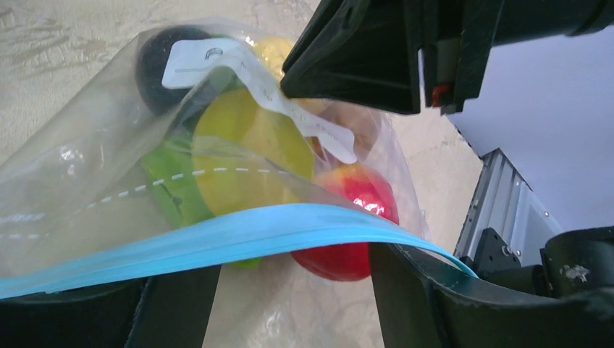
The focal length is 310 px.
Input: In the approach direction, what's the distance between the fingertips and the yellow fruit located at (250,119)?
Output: About 4.7 centimetres along the axis.
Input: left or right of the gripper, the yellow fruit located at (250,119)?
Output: Left, as far as I can tell.
